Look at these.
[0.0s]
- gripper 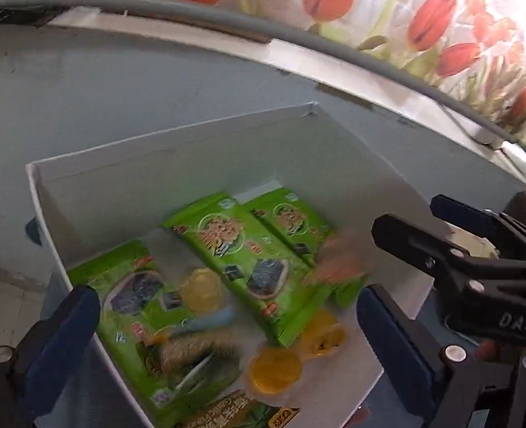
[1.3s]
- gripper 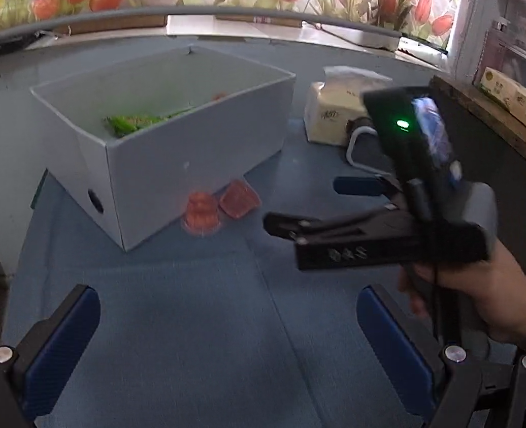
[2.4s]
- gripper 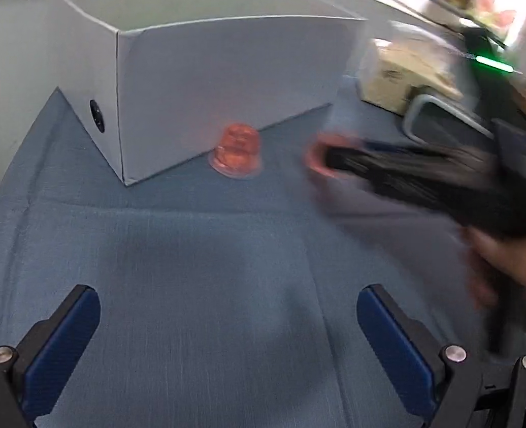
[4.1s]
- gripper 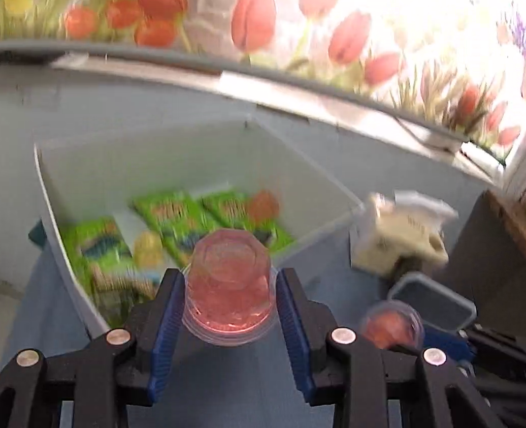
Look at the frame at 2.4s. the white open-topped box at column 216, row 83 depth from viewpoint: 200 mm
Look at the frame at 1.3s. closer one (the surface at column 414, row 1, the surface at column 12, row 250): The surface at column 414, row 1
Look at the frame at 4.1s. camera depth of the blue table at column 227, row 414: 235 mm
